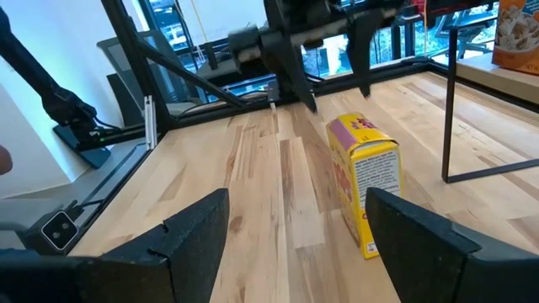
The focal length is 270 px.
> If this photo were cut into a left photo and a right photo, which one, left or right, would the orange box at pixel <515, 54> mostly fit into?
Right.
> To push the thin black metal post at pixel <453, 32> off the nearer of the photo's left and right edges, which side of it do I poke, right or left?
Left.
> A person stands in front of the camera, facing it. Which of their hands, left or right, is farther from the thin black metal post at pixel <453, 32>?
Right.
